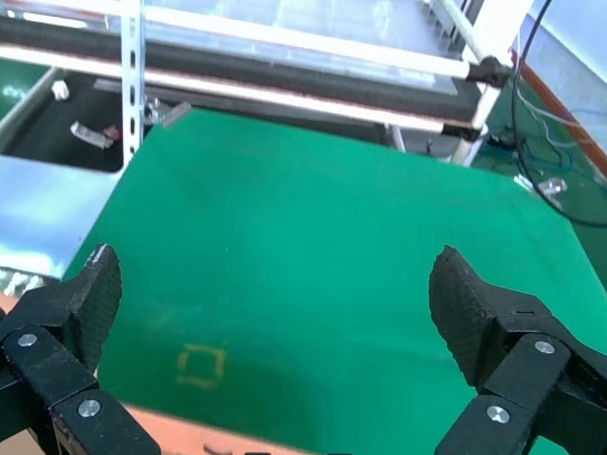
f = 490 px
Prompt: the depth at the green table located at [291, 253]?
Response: 52.3 centimetres

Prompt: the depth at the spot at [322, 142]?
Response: 70.7 centimetres

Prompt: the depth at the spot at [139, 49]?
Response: 56.1 centimetres

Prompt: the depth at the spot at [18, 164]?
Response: 69.0 centimetres

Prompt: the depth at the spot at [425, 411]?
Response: 41.6 centimetres

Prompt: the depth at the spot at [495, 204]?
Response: 68.3 centimetres

